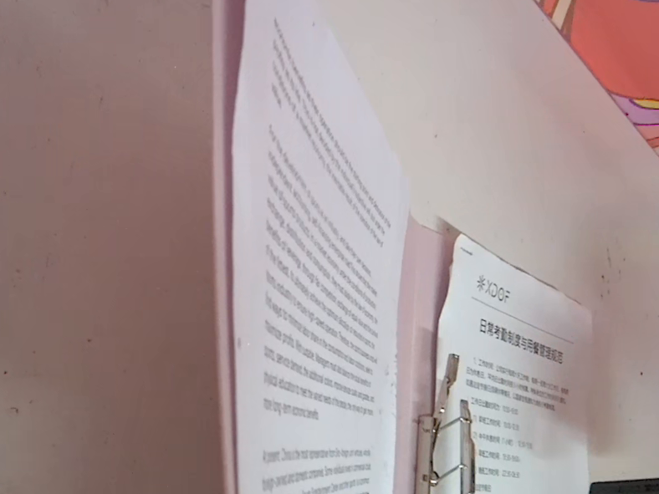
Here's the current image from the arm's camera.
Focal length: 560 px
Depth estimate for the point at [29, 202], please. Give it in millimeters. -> 183mm
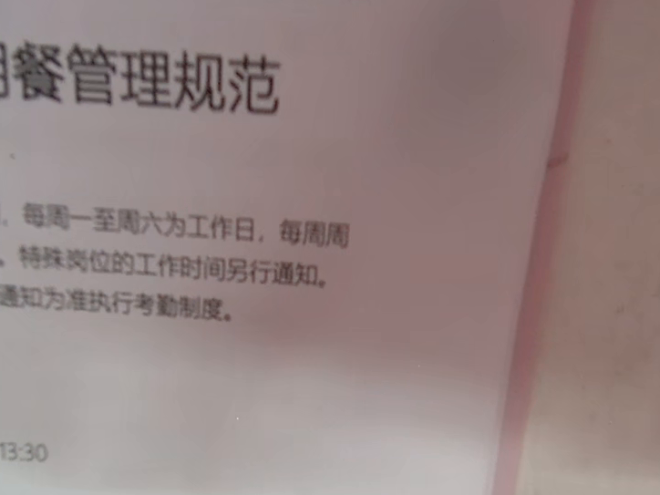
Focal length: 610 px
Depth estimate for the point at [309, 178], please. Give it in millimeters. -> 113mm
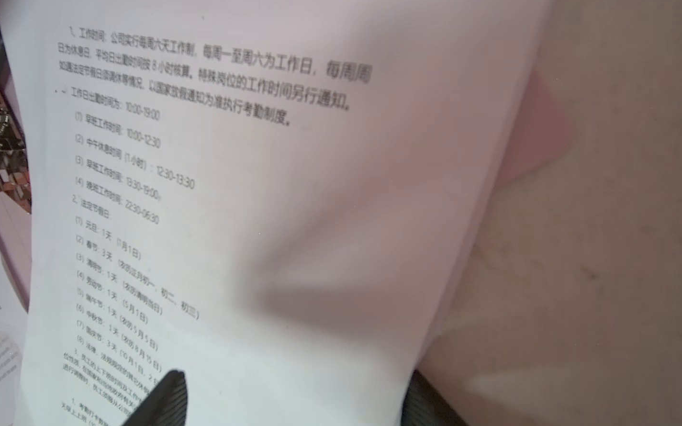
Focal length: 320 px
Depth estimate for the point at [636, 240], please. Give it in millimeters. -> 76mm
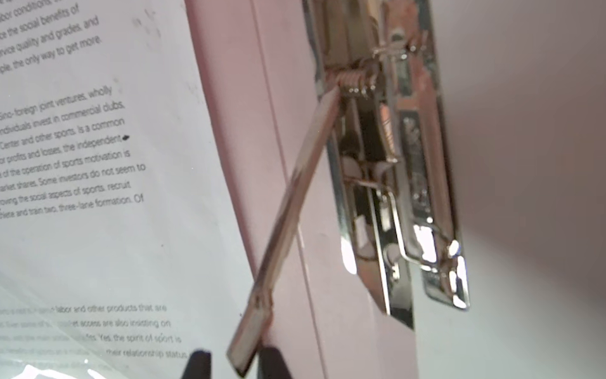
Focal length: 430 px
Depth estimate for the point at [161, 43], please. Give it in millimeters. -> 130mm
